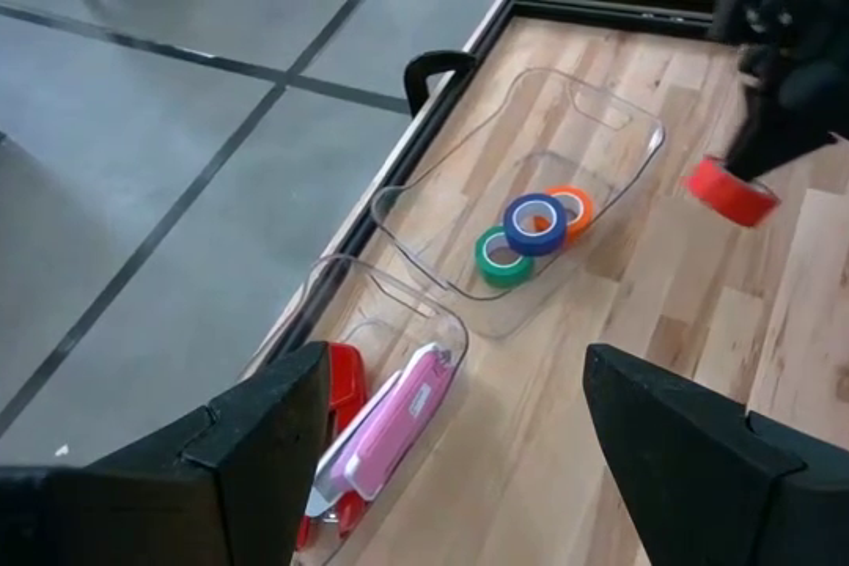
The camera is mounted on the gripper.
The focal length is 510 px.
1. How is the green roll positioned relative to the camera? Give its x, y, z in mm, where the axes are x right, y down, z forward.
93, -13, 509
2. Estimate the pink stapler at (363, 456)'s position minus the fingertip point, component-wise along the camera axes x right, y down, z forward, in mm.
-45, 102, 252
